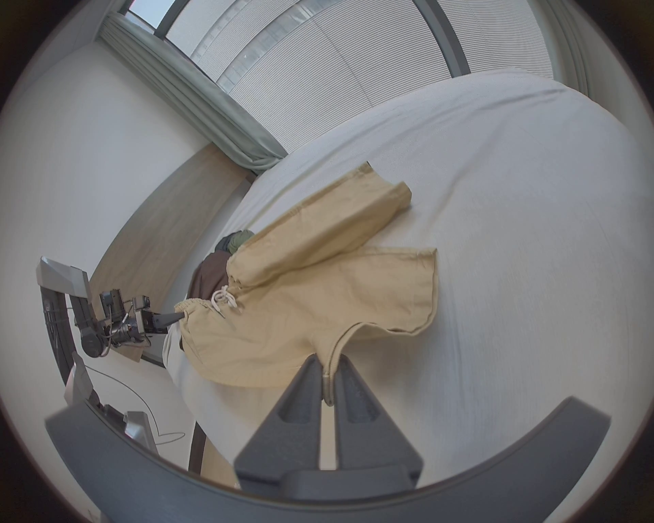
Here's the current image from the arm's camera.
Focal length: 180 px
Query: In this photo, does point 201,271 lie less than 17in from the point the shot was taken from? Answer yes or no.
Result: No.
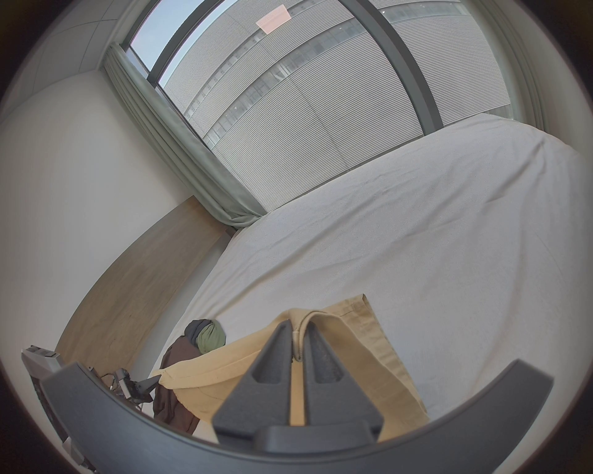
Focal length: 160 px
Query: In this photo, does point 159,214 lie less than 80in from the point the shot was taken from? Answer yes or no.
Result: Yes.
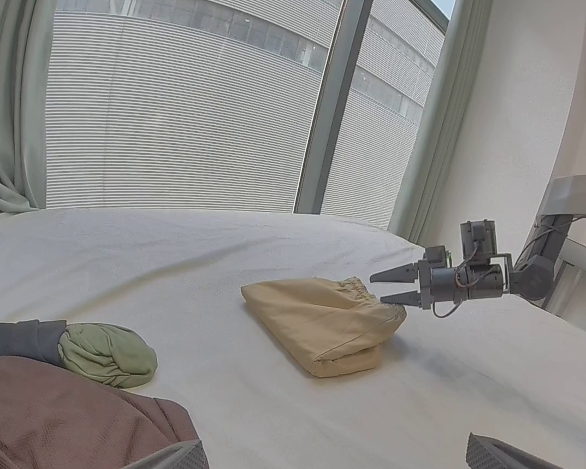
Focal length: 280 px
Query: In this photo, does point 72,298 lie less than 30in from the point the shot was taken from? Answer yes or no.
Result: Yes.
